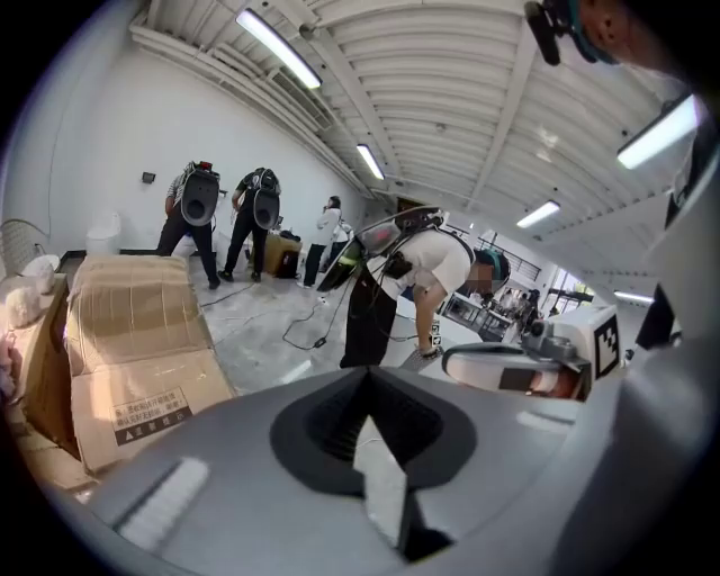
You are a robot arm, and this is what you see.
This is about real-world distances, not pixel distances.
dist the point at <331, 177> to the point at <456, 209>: 3.01 meters.
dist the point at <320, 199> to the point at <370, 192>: 1.62 meters.
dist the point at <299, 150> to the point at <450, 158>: 2.72 meters.
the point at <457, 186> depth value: 2.89 meters.
